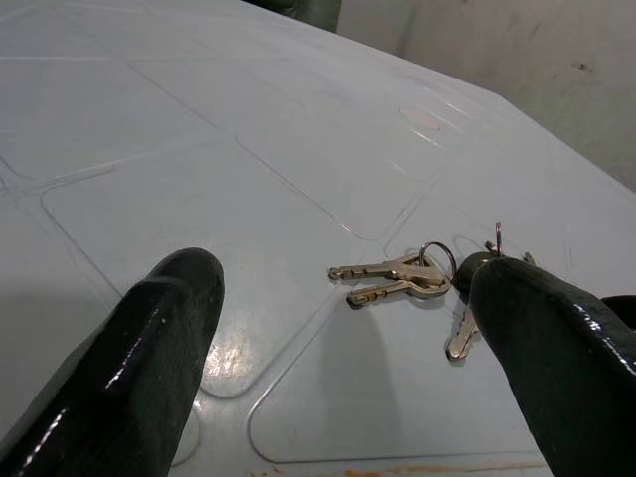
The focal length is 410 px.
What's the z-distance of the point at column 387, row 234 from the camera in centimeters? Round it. Maybe 20 cm.
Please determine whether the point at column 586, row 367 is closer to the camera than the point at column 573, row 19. yes
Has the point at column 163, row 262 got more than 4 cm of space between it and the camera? yes
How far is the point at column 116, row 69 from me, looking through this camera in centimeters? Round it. The camera is 25 cm from the point at column 116, row 69.
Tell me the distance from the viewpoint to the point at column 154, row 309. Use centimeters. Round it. The camera is 7 cm from the point at column 154, row 309.
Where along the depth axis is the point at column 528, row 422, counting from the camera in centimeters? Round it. Maybe 8 cm.
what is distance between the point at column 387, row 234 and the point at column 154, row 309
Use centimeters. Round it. Roughly 15 cm in a straight line.
